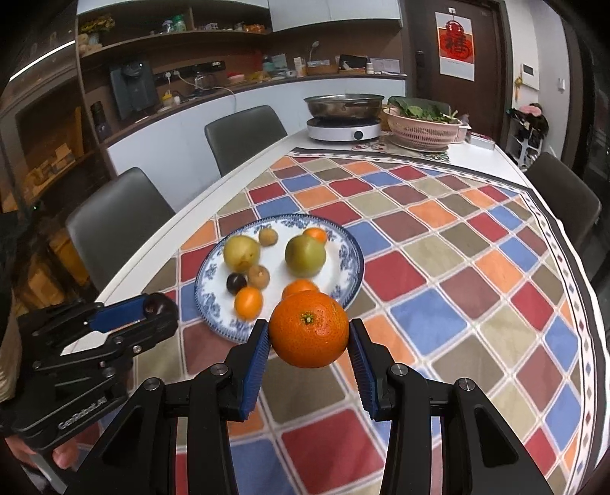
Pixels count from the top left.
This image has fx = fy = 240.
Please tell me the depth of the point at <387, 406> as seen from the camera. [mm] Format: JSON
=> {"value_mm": 64}
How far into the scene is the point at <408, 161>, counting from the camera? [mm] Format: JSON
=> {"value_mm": 527}
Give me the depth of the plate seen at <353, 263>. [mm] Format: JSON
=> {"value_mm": 278}
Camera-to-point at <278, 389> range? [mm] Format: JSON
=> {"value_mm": 193}
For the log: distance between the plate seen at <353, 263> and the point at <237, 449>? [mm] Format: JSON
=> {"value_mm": 238}
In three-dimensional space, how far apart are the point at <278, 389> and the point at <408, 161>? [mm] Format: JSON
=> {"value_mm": 578}
